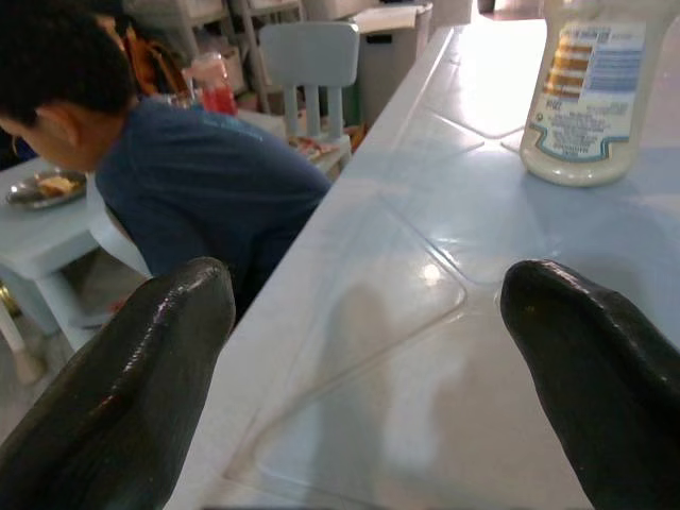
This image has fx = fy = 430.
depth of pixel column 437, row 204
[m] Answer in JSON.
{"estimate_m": 0.250}

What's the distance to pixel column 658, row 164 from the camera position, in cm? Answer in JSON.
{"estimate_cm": 26.0}

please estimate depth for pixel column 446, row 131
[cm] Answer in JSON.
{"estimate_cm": 34.0}

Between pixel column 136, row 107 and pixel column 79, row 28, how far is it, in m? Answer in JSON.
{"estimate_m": 0.115}

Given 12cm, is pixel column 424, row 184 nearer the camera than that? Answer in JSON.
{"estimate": false}

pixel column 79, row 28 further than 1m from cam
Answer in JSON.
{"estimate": false}

